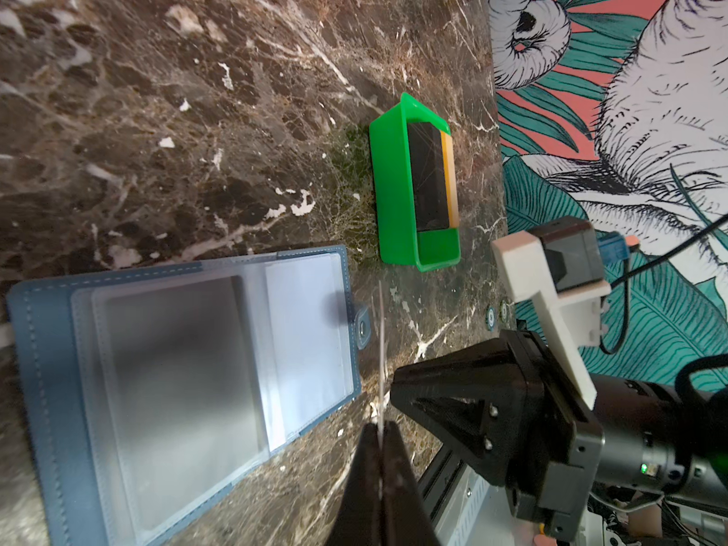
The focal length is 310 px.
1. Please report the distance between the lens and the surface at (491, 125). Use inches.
Somewhere near 22.2 in.
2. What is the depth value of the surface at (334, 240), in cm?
Estimated at 22.4 cm.
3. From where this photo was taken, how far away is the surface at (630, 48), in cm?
Estimated at 52.9 cm.
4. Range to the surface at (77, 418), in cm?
About 11.2 cm from the camera.
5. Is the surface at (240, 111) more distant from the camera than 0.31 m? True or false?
false
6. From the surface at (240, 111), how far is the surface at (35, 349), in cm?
approx 13.1 cm
